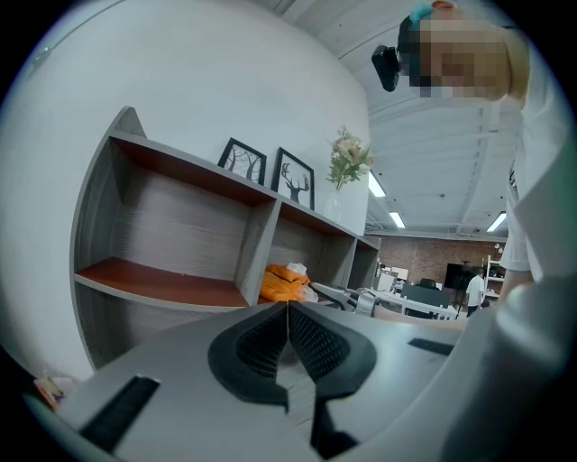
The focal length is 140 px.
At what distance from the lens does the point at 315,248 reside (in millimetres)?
517

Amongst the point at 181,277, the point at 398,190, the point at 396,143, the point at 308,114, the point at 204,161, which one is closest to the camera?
the point at 204,161

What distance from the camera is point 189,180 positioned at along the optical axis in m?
0.246

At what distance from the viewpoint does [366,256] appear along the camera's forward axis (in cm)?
62.6

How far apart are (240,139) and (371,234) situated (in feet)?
15.006

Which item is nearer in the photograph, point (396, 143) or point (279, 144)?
point (279, 144)

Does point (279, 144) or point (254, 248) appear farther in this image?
point (279, 144)

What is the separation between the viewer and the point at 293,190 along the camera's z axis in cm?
39.9

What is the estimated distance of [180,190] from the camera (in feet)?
0.837

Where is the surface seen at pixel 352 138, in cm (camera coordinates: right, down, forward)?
(20.2, -29.5, 36.1)

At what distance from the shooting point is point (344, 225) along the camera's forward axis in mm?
623

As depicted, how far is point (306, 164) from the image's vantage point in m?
0.474

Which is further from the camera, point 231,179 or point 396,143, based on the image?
point 396,143

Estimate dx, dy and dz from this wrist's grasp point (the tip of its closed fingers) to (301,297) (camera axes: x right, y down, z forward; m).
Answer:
(0.019, 0.091, 0.169)

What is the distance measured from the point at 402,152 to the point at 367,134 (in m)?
1.437

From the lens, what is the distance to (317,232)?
51.7 centimetres

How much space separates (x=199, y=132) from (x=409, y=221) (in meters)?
4.874

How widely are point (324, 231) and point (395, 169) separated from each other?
2562 millimetres

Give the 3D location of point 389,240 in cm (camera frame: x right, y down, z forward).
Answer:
(329.3, 30.7, 386.7)

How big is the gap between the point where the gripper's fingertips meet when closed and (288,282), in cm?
20.0

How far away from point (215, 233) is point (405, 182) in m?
3.205

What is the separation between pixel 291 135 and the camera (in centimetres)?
43.5

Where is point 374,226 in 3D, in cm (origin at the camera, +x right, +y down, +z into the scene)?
(265.3, -13.1, 383.7)

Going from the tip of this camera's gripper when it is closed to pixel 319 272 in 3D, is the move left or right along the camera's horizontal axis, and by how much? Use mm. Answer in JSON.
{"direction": "right", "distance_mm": 111}

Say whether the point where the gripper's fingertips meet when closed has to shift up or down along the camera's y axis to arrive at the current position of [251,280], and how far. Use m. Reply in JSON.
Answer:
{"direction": "down", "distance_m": 0.045}

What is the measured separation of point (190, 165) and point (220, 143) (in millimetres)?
183

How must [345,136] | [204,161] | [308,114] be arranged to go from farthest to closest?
[308,114]
[345,136]
[204,161]
